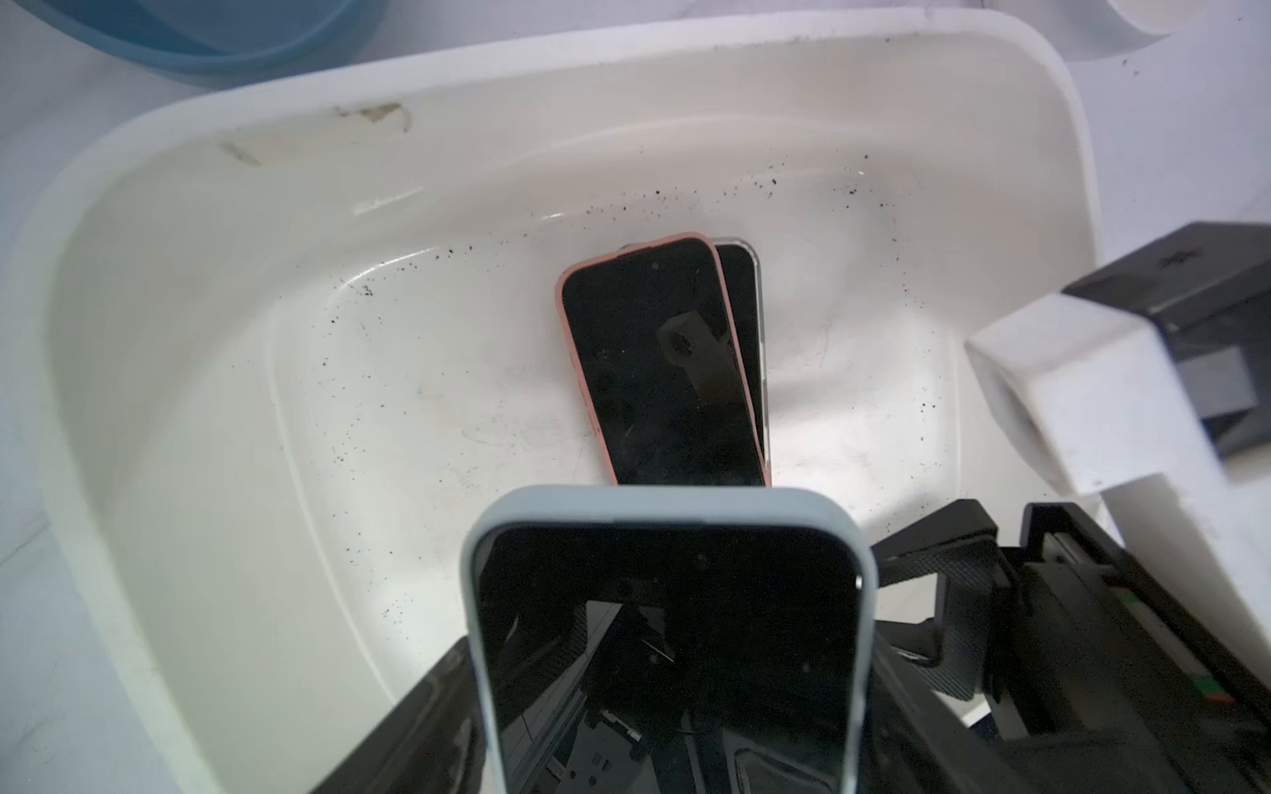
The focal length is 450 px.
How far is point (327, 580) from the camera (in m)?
0.184
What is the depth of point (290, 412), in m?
0.176
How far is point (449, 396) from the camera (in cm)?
19.6
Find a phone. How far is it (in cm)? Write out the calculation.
Position in the image: (642, 302)
Endpoints: (581, 391), (738, 356)
Size in the image = sqrt((738 - 581)^2 + (391 - 356)^2) = 161 px
Actual size: about 7.3 cm
Depth = focal length * actual size / size in the image = 450 * 7.3 / 161 = 20.4 cm
